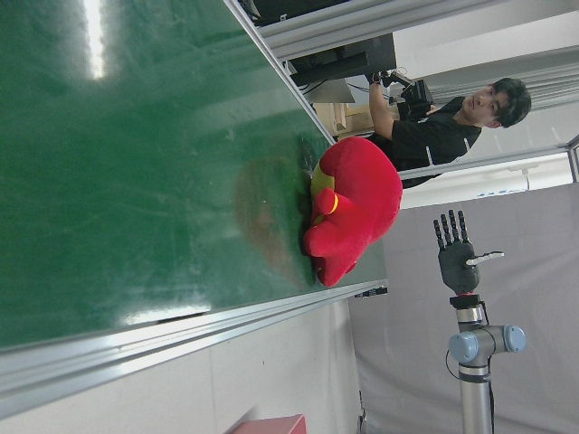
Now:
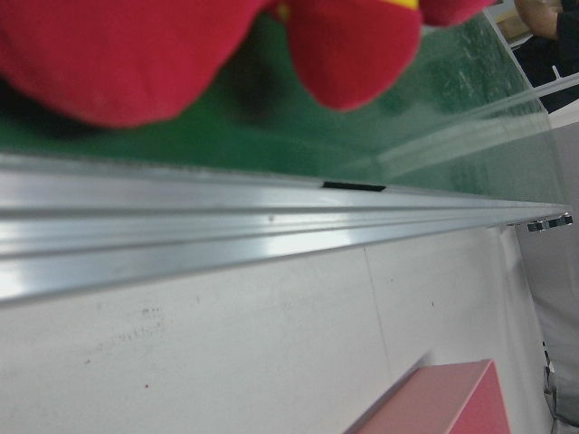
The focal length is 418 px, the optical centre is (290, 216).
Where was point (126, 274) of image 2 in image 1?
[29, 403]
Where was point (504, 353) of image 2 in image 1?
[323, 404]
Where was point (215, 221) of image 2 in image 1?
[82, 362]
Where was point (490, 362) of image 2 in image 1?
[301, 417]
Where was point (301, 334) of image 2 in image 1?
[135, 396]
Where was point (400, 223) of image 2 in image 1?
[212, 334]
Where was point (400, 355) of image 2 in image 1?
[227, 411]
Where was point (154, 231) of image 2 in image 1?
[47, 375]
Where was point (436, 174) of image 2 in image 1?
[250, 289]
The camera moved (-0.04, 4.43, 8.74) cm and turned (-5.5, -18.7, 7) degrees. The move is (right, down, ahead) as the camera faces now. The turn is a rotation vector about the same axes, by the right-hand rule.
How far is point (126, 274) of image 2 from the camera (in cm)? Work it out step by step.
Match in image 1: (29, 403)
Lens distortion: small
With the camera's turn undone = (29, 403) rotated by (5.5, 18.7, -7) degrees = (214, 355)
Parallax in x = 214 − 126 = 88 px
Pixels from centre = 214 − 290 = -76 px
Depth = (focal length × move right − pixels from centre × move ahead) ÷ parallax = (418 × (-0.04) − (-76) × 8.74) ÷ 88 = (-16.72 − (-664.24)) ÷ 88 = 647.52 ÷ 88 = 7.4 cm
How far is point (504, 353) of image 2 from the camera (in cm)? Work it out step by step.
Match in image 1: (323, 404)
Lens distortion: small
With the camera's turn undone = (323, 404) rotated by (5.5, 18.7, -7) degrees = (487, 358)
Parallax in x = 487 − 504 = -17 px
Pixels from centre = 487 − 290 = 197 px
Depth = (focal length × move right − pixels from centre × move ahead) ÷ parallax = (418 × (-0.04) − 197 × 8.74) ÷ (-17) = (-16.72 − 1721.78) ÷ (-17) = -1738.5 ÷ (-17) = 102.3 cm
